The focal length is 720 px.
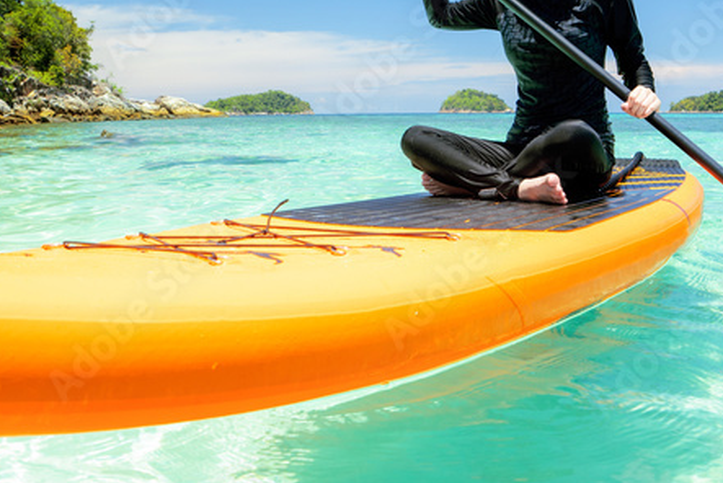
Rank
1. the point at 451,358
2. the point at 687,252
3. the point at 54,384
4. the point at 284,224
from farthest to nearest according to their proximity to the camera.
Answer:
1. the point at 687,252
2. the point at 284,224
3. the point at 451,358
4. the point at 54,384

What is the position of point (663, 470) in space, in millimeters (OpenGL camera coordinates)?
(859, -668, -2108)

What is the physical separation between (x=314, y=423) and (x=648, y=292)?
87.6 inches

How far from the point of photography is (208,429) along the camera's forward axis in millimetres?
2339

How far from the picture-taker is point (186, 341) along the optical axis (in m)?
1.28

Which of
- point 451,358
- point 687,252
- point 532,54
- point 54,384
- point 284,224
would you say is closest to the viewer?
point 54,384

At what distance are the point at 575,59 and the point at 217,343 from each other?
2528 mm

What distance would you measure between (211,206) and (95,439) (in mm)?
4688

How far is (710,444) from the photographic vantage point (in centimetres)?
227

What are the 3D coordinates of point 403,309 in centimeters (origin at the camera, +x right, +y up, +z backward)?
(9, -16, -168)

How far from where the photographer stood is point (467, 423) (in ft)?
7.73

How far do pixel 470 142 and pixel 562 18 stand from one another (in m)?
0.67

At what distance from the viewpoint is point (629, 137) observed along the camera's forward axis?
24.8 m

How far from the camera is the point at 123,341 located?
1.18 m

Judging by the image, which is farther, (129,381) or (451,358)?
(451,358)

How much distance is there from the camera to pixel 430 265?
1.93 metres

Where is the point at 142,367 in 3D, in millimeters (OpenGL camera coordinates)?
(-385, -222, -1207)

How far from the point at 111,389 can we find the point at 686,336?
271 cm

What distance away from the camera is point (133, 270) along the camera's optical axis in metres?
1.44

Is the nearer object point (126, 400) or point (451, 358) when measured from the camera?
point (126, 400)

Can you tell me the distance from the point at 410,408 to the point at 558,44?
1.76m

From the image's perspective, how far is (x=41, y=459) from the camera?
2.13 meters

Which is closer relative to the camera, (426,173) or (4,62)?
(426,173)
